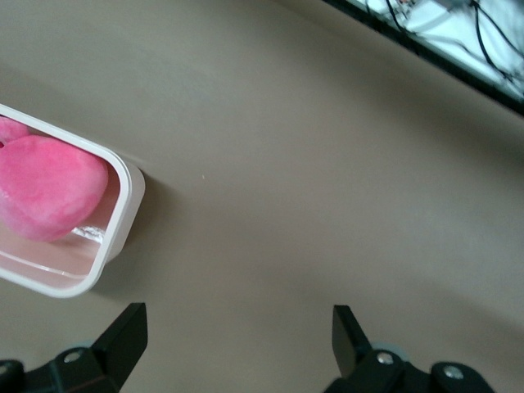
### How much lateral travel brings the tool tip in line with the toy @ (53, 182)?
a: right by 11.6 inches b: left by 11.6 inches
b

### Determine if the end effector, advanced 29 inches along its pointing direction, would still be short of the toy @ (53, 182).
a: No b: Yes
a

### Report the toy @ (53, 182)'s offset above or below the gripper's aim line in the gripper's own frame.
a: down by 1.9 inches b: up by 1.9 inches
b

